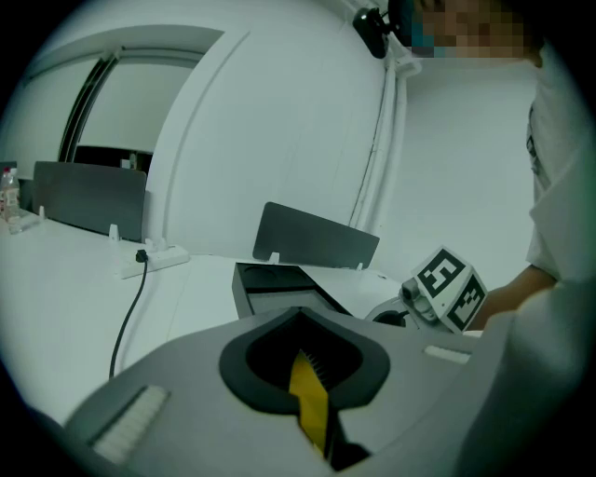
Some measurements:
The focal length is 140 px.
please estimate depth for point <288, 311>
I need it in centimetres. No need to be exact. 10
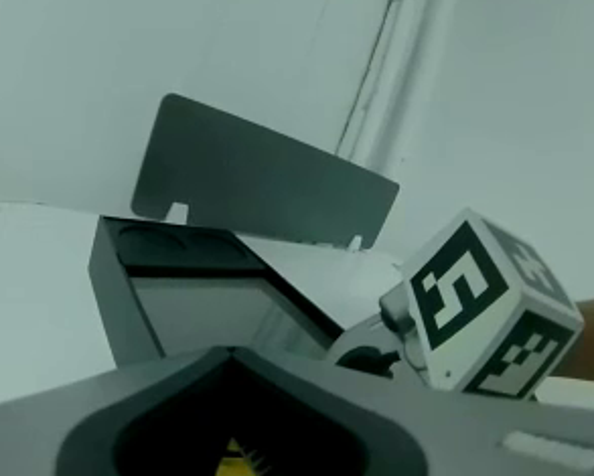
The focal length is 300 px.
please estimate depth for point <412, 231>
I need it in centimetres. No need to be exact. 109
